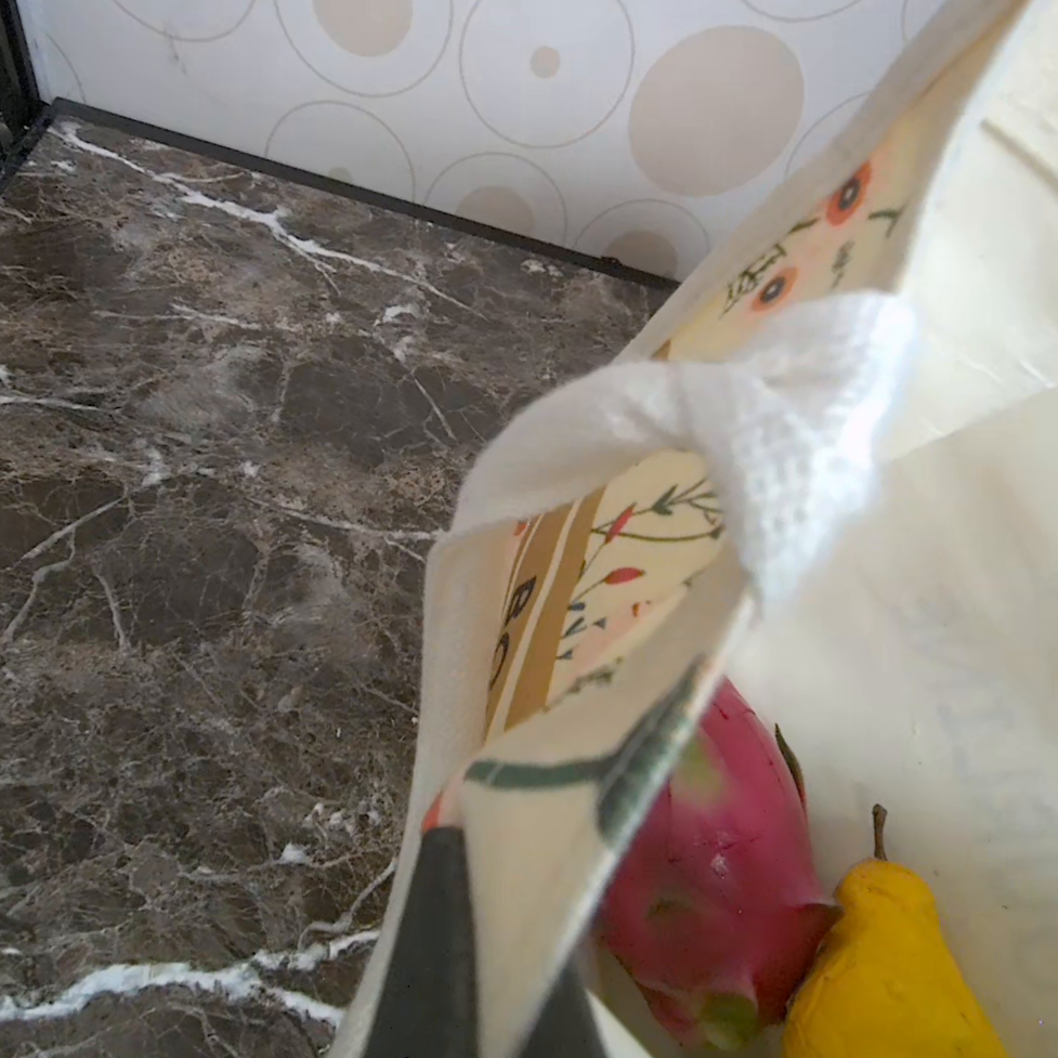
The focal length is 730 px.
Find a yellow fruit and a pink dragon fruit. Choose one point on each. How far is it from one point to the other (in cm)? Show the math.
Yellow fruit: pixel (887, 1034), depth ≈ 21.7 cm
Pink dragon fruit: pixel (714, 922), depth ≈ 23.2 cm
Offset in the image plane ≈ 5.2 cm
Depth offset = 23.2 − 21.7 = 1.5 cm
Straight-line distance = √(offset in the image plane² + depth offset²) = √(5.2² + 1.5²) = 5.4 cm
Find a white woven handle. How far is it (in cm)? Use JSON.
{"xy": [779, 412], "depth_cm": 7.3}
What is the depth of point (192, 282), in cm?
40.7
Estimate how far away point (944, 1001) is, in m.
0.224
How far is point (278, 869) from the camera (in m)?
0.278
